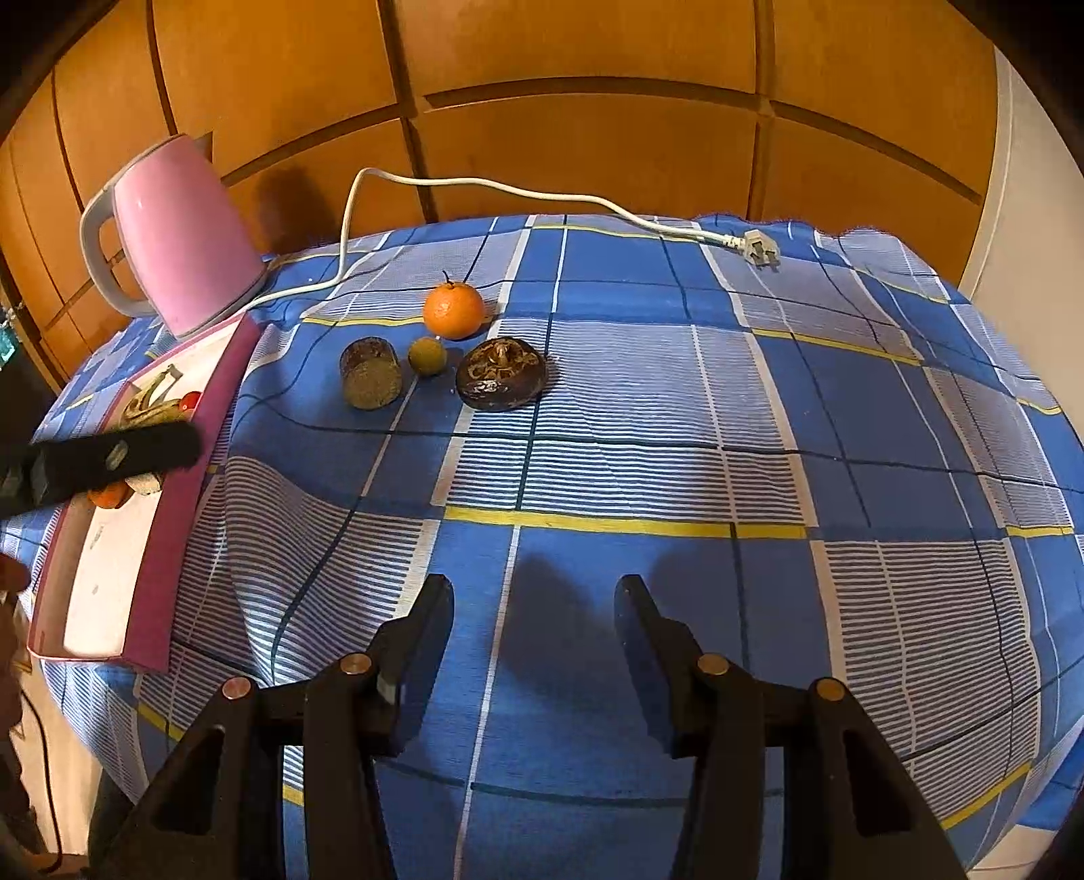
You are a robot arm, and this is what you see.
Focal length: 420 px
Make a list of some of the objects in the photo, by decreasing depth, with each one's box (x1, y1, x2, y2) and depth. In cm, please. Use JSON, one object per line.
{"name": "white power plug", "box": [740, 229, 780, 268], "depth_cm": 29.3}
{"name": "orange tangerine", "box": [423, 278, 486, 340], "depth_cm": 24.4}
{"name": "small yellow-green fruit", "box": [408, 337, 448, 377], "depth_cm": 23.1}
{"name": "brown cylindrical object", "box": [339, 336, 402, 410], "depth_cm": 20.8}

